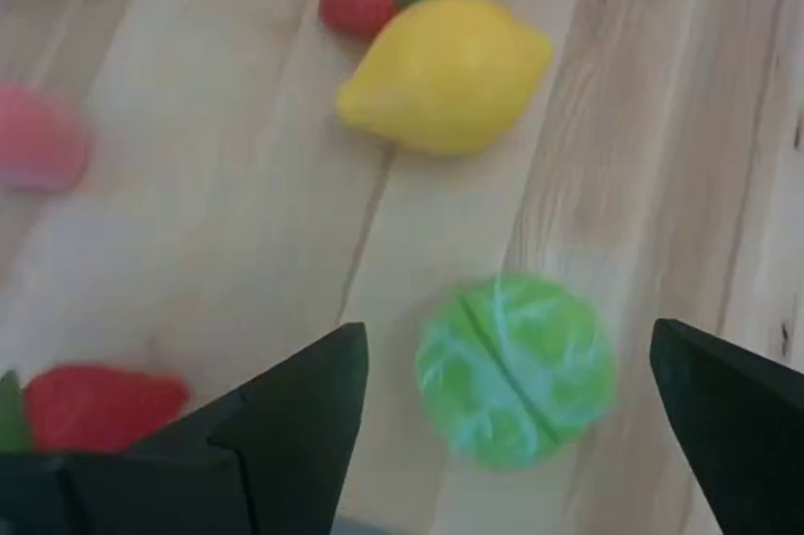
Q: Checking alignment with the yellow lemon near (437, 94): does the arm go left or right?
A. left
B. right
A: A
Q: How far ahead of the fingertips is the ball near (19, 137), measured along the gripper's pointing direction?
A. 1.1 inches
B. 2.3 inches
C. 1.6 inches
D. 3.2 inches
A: C
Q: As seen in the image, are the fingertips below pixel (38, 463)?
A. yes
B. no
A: B
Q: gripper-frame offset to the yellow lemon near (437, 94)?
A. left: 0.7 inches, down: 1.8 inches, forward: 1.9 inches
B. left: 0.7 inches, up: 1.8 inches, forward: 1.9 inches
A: B
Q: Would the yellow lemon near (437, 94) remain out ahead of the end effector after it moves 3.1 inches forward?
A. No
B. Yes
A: A
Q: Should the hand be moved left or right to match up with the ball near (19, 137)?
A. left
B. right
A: A
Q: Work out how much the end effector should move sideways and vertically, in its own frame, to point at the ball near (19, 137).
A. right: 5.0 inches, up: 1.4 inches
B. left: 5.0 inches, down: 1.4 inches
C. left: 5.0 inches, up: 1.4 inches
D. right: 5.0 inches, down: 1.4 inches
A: C
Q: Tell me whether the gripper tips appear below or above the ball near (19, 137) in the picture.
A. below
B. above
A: A
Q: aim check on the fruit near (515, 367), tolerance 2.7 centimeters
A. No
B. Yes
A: B
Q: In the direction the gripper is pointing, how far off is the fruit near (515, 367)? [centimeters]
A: 1.0 centimeters
